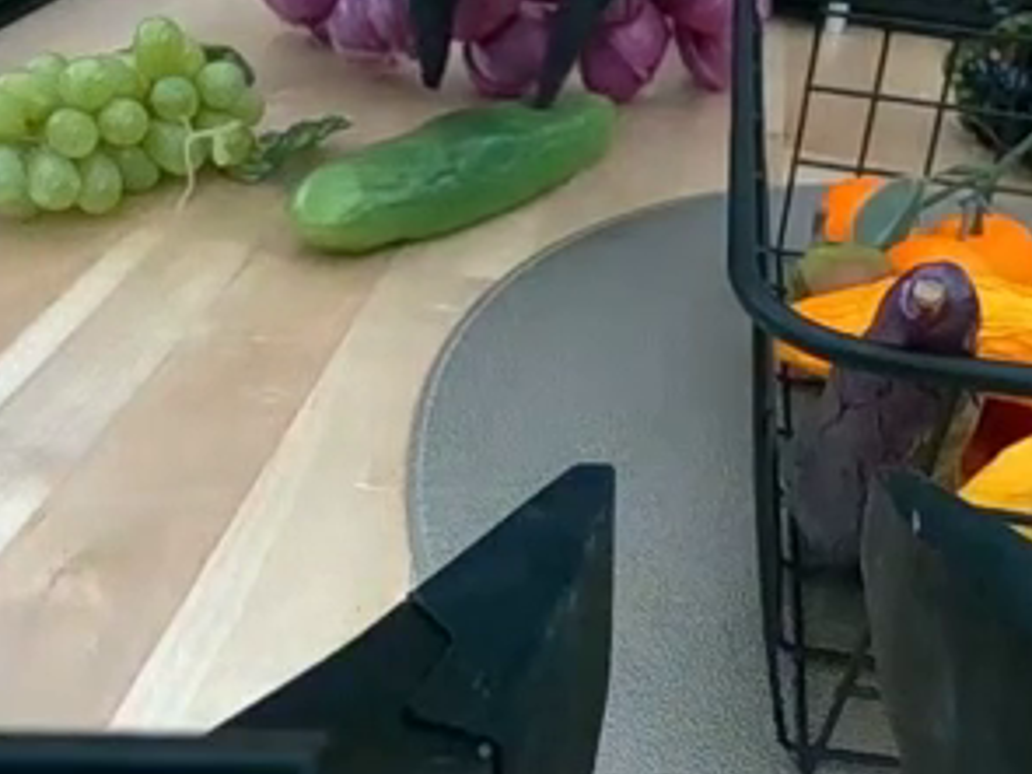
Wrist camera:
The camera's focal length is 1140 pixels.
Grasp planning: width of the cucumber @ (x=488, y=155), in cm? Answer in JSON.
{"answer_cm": 4.3}
